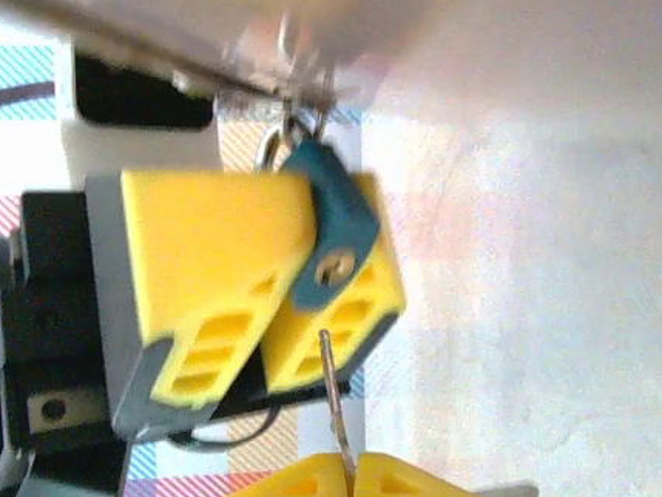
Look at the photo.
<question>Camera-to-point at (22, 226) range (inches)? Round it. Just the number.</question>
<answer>6</answer>
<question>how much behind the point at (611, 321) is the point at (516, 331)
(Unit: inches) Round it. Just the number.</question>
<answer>3</answer>
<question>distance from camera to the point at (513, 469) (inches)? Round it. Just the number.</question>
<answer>11</answer>
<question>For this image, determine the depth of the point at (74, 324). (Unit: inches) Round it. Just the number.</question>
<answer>6</answer>
